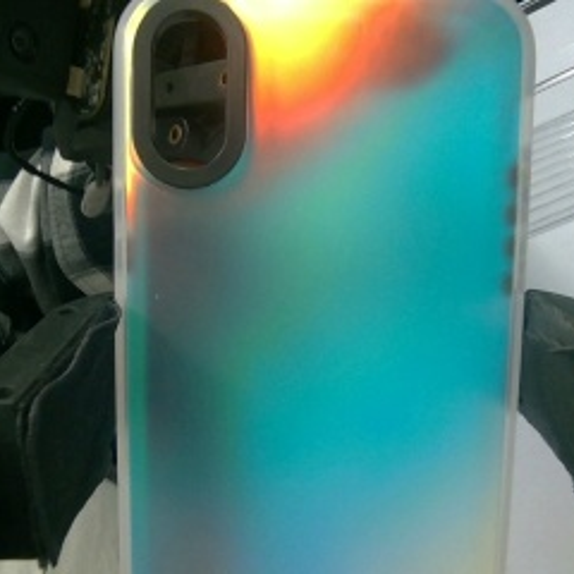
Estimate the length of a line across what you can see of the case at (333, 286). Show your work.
Real size ~ 6.6 cm
Endpoints: (118, 286), (522, 286)
Apparent size = 522 - 118 = 404 px
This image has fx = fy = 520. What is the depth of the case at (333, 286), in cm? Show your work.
Distance = focal length * real size / apparent size = 520 * 6.6 / 404 = 8.5 cm
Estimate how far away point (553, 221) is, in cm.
25.1
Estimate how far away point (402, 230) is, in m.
0.084
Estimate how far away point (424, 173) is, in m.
0.083
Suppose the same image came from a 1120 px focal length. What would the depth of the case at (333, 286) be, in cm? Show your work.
Distance = focal length * real size / apparent size = 1120 * 6.6 / 404 = 18.3 cm
